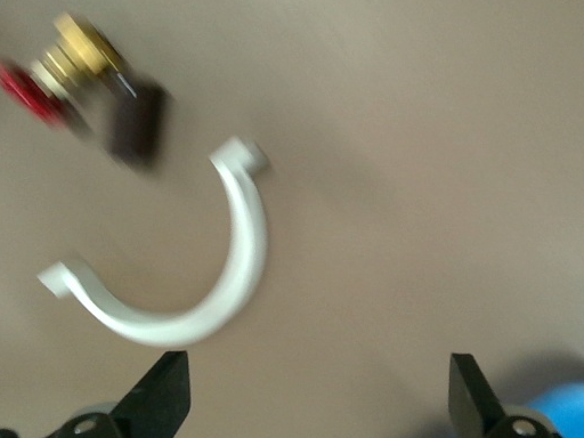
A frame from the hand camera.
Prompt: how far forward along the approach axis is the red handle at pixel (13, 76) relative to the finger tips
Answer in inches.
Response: To be level with the red handle at pixel (13, 76), the gripper must still advance 6.2 inches.

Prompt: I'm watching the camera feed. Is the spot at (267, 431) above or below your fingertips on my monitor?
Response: The spot at (267, 431) appears below the fingertips in the photo.

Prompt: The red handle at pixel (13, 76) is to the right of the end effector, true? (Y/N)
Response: N

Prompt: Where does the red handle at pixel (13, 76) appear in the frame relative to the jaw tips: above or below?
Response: In the frame, the red handle at pixel (13, 76) is above the jaw tips.

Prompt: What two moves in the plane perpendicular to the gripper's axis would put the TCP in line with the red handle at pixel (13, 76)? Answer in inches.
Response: The sideways and vertical offset from the gripper's axis to the red handle at pixel (13, 76) is 8.8 inches left and 5.6 inches up.

